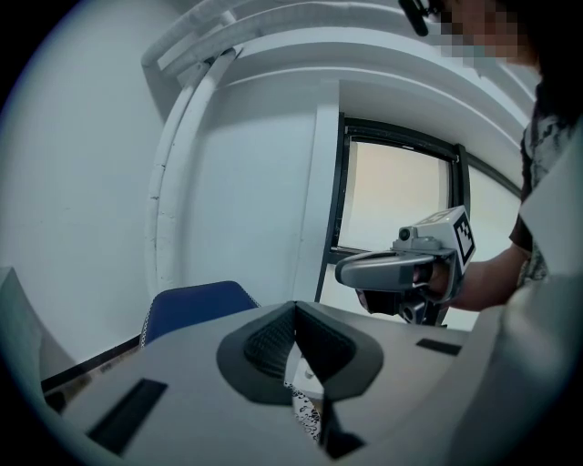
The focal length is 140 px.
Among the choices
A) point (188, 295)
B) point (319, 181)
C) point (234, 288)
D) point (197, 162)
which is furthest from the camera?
point (197, 162)

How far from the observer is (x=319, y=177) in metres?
0.50

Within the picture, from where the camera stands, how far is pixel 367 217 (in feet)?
2.61

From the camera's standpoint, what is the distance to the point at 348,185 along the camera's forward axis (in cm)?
81.0

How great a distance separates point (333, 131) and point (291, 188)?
302mm

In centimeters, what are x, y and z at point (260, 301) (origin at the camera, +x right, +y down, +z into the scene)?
(-15.5, 33.1, 61.4)

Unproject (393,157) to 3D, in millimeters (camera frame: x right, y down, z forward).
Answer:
(676, -503, 722)

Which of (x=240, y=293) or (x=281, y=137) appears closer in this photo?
(x=240, y=293)

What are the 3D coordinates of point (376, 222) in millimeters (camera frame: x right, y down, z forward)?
(531, -69, 783)

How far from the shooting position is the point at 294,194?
1.795 feet

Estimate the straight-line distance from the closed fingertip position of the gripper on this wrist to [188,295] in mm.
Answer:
398

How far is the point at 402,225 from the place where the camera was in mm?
741

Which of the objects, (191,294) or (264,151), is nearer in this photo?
(191,294)

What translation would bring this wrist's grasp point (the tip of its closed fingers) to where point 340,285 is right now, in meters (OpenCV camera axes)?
(0.307, 0.288, 0.732)

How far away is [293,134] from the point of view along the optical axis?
53.9 centimetres

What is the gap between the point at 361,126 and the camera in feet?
2.28

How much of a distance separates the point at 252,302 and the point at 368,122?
3.949 ft

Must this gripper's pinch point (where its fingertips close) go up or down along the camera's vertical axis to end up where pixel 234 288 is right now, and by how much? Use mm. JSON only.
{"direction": "down", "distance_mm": 142}

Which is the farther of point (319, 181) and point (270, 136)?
point (270, 136)

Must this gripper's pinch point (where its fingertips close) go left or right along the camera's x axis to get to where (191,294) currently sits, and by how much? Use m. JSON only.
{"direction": "left", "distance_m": 0.304}

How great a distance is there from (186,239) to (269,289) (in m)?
0.60

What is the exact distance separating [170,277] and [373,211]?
1.15m

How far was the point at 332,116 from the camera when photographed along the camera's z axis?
47.3 cm

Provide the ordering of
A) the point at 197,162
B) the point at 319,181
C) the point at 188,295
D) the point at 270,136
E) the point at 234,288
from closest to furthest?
1. the point at 188,295
2. the point at 234,288
3. the point at 319,181
4. the point at 270,136
5. the point at 197,162

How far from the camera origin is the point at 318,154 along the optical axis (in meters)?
0.50

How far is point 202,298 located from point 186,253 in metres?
0.55

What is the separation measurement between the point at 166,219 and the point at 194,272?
409 mm
